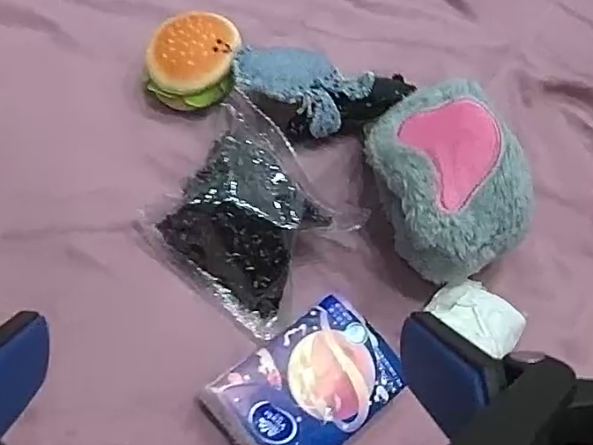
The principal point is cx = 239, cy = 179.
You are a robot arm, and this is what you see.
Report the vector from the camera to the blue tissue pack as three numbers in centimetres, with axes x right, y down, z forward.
(2.9, 8.3, 23.5)

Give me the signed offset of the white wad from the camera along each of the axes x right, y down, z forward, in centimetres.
(10.7, 6.3, 26.1)

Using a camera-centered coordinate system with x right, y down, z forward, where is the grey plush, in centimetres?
(9.3, 0.5, 26.1)

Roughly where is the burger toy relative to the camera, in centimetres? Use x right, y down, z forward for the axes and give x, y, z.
(-1.8, -5.3, 32.8)

